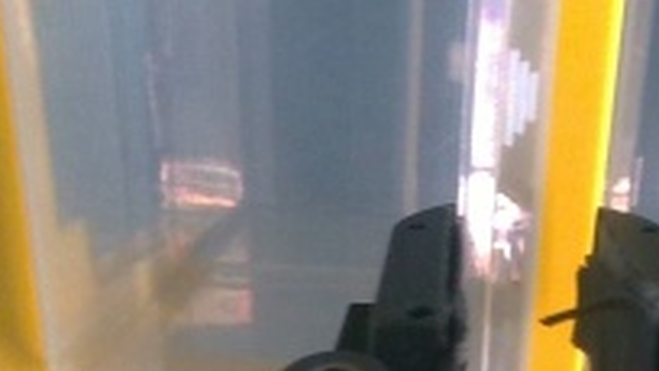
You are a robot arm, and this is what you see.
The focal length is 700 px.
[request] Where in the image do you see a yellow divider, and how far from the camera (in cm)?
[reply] [579, 40], 9 cm
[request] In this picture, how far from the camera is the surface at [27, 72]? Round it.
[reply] Roughly 13 cm
